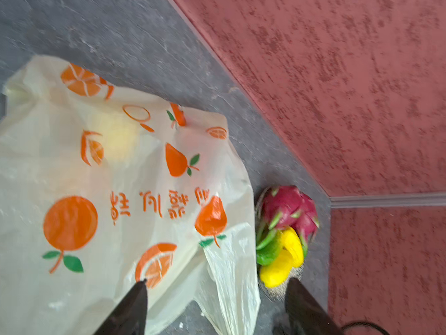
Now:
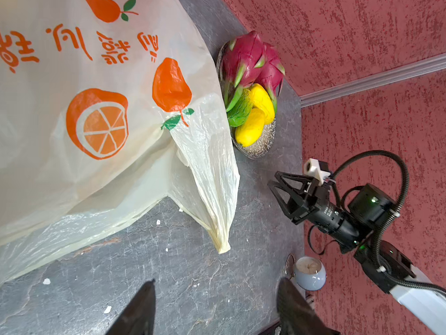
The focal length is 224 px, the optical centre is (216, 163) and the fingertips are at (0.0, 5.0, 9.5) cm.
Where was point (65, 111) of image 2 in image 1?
[137, 261]
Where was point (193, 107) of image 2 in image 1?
[226, 233]
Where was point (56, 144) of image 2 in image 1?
[126, 285]
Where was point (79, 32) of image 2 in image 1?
[159, 198]
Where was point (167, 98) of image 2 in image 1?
[205, 224]
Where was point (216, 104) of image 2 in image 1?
[247, 232]
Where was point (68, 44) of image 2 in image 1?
[150, 208]
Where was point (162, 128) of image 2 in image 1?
[197, 246]
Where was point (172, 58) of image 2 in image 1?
[218, 195]
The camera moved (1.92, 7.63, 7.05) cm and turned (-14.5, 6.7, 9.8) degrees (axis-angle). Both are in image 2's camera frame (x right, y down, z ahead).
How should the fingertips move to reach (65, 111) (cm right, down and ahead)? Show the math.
Match in image 1: (137, 261)
Lens distortion: small, but non-square pixels can throw off triangulation
Estimated depth: about 15.6 cm
Right of the camera: about -10.6 cm
Down from the camera: about -3.4 cm
Offset = (right, down, depth) - fingertips = (-10.6, -3.4, 15.6) - (0.0, 5.0, 9.5) = (-10.6, -8.4, 6.1) cm
Would the fingertips close on that exact spot? no
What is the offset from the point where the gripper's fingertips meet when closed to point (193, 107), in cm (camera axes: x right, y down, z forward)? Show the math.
Match in image 1: (226, 233)
Lens distortion: small, but non-square pixels can throw off triangulation
Estimated depth: about 26.5 cm
Right of the camera: about -2.7 cm
Down from the camera: about -6.2 cm
Offset = (right, down, depth) - fingertips = (-2.7, -6.2, 26.5) - (0.0, 5.0, 9.5) = (-2.7, -11.2, 17.0) cm
Would the fingertips close on that exact spot? no
